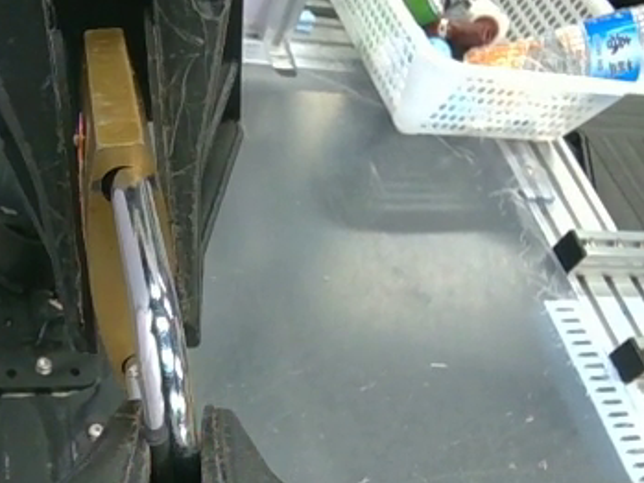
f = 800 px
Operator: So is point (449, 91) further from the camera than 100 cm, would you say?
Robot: no
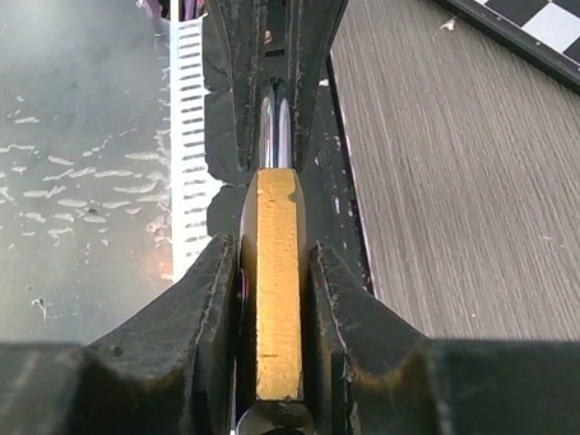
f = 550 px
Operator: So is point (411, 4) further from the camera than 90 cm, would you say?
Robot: no
